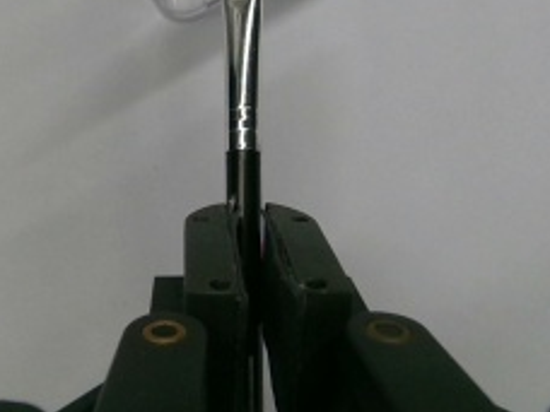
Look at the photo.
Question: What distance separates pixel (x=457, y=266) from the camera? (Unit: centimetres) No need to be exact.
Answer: 15 cm.

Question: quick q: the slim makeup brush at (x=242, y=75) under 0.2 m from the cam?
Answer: Yes.

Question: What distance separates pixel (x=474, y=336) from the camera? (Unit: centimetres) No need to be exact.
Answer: 15 cm.

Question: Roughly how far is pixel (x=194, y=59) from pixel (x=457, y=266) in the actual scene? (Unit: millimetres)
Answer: 100 mm.

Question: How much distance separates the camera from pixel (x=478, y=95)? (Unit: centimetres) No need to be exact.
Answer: 17 cm.

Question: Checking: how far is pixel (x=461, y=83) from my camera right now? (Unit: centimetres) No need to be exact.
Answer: 17 cm.

